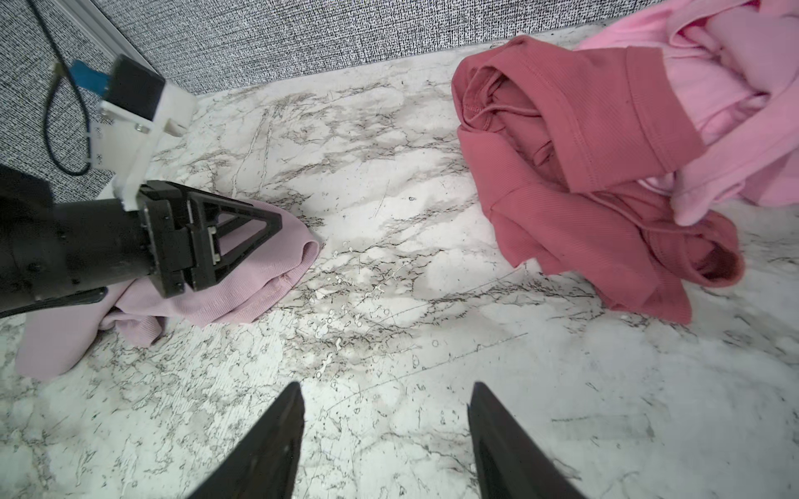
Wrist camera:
Query: What planar nudge makes the fingers point straight at the dark rose-red cloth at pixel (584,173), in m? Just the number. Positive means right and down.
Result: [+0.142, -0.037]
Query: After going 0.22 metres forward, am I still short of the dark rose-red cloth at pixel (584,173)? True or false?
Result: false
